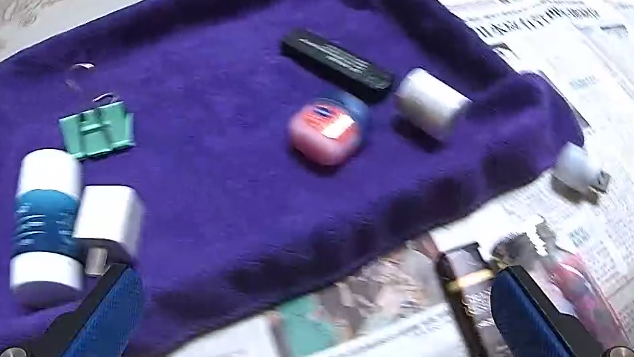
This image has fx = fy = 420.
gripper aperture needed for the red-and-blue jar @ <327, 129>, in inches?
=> 1.7 in.
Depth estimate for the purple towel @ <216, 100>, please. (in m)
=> 0.247 m.
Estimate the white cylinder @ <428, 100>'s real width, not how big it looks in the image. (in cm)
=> 3.6 cm.
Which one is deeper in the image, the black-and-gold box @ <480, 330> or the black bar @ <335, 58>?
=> The black bar.
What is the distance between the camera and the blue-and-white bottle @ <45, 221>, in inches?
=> 6.3 in.
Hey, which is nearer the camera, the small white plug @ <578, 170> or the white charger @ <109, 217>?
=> The white charger.
